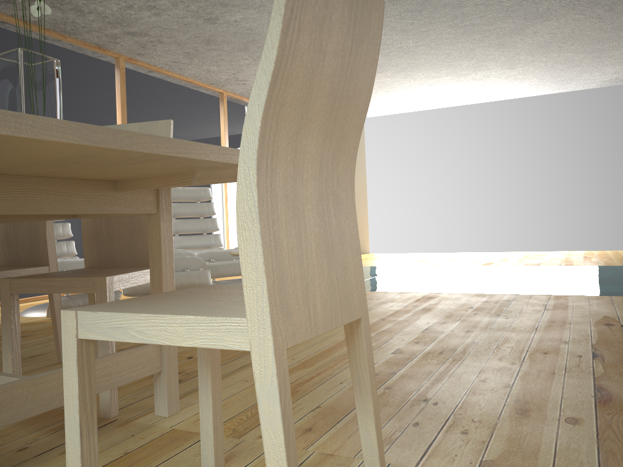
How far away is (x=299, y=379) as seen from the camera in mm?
2062

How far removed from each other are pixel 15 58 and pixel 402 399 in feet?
4.77

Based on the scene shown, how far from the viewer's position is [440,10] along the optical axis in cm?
488

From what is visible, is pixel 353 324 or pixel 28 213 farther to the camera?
pixel 28 213

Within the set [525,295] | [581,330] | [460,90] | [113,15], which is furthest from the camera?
[460,90]

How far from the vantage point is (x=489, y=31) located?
5509mm

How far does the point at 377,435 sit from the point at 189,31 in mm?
4842

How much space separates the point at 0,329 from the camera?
11.2 feet

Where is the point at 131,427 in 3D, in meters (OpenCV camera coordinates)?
(-0.53, 0.57, 1.63)

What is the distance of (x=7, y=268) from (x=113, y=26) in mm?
3323

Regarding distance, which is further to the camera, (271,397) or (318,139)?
(318,139)

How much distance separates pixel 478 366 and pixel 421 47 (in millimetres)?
4593

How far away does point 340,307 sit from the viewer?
3.33ft

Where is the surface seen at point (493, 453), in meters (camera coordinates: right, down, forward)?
(0.44, 0.54, 1.35)

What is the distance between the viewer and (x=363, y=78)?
1.05 m

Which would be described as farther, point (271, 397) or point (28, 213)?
point (28, 213)

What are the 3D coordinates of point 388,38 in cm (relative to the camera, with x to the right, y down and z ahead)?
(80, -200, 559)

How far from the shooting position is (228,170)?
1.37 meters

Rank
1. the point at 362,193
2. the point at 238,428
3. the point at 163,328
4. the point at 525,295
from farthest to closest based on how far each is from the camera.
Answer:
the point at 362,193 → the point at 525,295 → the point at 238,428 → the point at 163,328

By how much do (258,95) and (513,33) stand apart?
18.2ft

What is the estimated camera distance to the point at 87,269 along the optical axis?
81.9 inches

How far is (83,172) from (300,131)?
65 cm

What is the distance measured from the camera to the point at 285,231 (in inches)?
34.5
